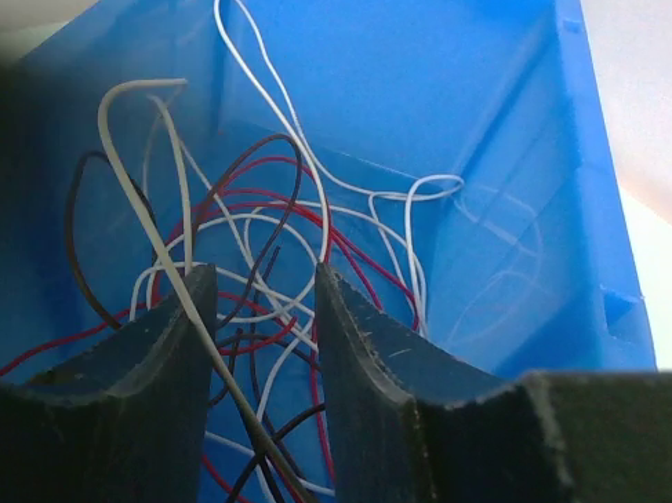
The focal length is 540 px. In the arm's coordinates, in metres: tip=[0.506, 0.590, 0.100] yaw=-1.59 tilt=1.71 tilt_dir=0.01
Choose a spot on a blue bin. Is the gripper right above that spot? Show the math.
Blue bin: pixel (425, 64)
Going straight down, the gripper lands at: (238, 394)
Offset right in the picture ≈ 0.073 m
Offset up in the picture ≈ 0.132 m
Picture right, in the arm's axes = (cos(yaw), sin(yaw)) = (cos(-1.59), sin(-1.59)) = (-0.019, -1.000)
Picture up, in the arm's axes = (-sin(yaw), cos(yaw)) = (1.000, -0.019)
Move = offset right * picture right + offset up * picture up = 0.073 * (-0.019, -1.000) + 0.132 * (1.000, -0.019) = (0.131, -0.076) m
Goal = tip + move = (0.506, 0.590) + (0.131, -0.076) = (0.637, 0.514) m
Distance to move = sqrt(0.131^2 + (-0.076)^2) = 0.151 m
Lined up (within 0.02 m)? 0.151 >= 0.02, so no
